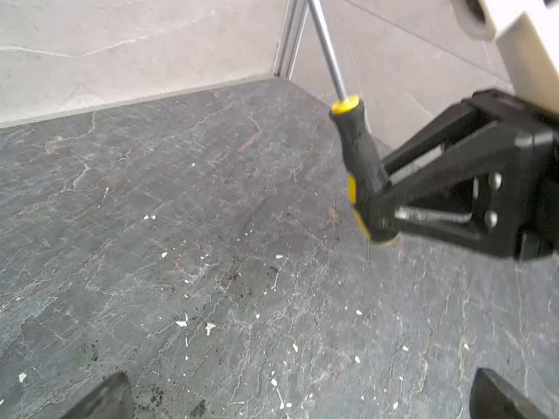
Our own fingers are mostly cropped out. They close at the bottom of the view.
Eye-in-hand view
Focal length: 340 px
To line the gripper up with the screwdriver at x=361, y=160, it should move 35 mm to the right and 23 mm up.
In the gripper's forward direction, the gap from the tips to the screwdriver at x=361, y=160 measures 115 mm.
